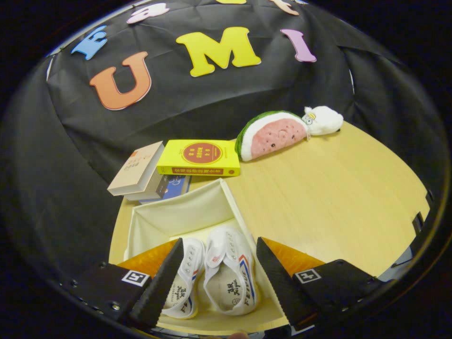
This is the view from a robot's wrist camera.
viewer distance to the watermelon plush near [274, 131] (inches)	19.0
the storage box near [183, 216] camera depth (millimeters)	296
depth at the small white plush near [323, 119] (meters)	0.490
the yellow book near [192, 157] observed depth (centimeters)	49.6
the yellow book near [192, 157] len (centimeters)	26.7
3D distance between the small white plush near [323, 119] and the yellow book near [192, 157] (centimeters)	54.9
